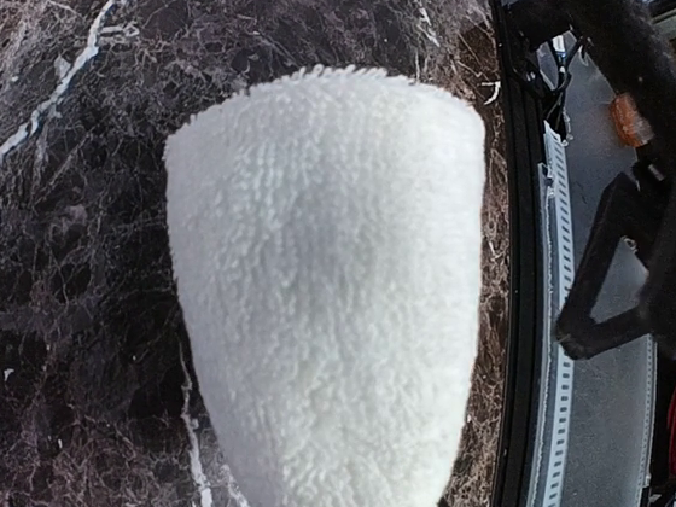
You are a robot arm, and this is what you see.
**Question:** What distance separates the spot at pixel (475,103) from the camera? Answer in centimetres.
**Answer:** 34.1 cm

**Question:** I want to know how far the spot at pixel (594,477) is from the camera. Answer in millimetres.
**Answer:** 373 mm

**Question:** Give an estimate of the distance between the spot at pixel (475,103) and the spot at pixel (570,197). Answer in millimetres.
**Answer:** 179 mm

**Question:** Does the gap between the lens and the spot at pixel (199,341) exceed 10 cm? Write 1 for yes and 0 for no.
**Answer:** 0

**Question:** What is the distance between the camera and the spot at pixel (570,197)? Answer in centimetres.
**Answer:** 42.2 cm

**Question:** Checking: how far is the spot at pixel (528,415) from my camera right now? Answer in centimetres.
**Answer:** 30.8 cm

